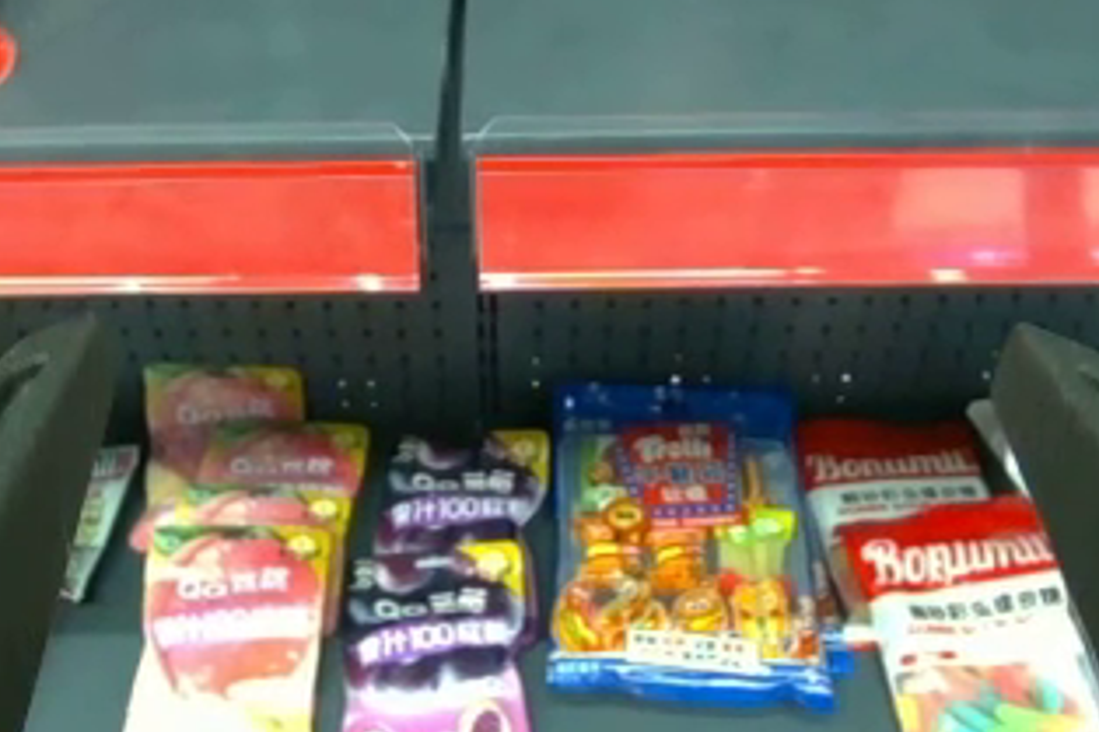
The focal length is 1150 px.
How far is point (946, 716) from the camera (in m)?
0.637
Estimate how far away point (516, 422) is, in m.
0.822
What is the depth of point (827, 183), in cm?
34.0
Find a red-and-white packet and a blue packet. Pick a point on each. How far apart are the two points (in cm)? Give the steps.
Red-and-white packet: at (1002, 695), depth ≈ 63.8 cm
Blue packet: at (691, 625), depth ≈ 65.8 cm
Offset across the image ≈ 17.2 cm
Depth offset = 65.8 - 63.8 = 2.0 cm
Distance = √(offset across the image² + depth offset²) = √(17.2² + 2.0²) = 17.3 cm
